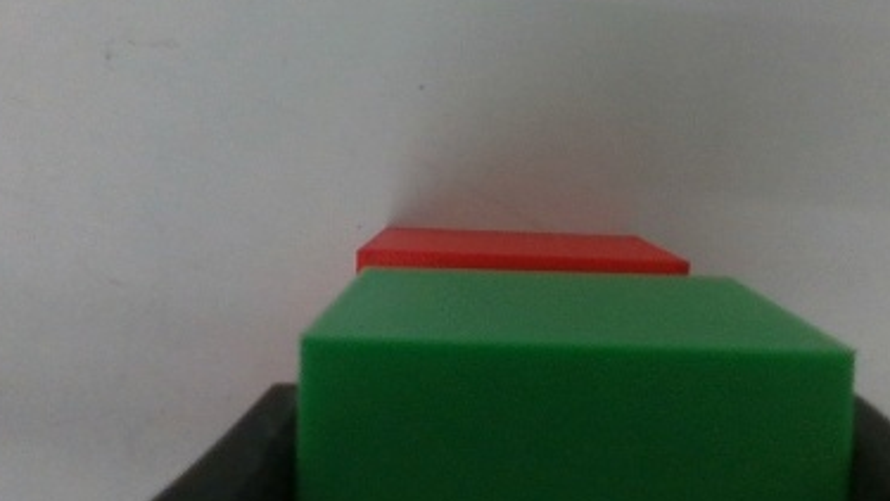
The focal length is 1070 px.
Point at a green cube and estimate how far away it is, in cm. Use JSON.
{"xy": [573, 452], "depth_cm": 9.7}
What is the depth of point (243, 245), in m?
0.199
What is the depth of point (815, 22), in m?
0.206
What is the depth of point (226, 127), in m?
0.200
